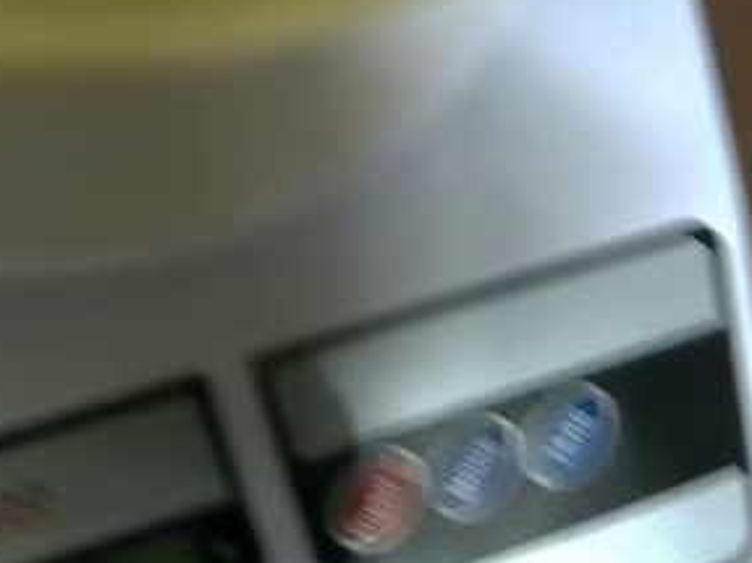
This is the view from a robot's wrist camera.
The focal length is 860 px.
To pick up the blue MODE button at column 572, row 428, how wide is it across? 1.6 centimeters
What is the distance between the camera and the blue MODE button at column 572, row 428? 12.1 centimeters
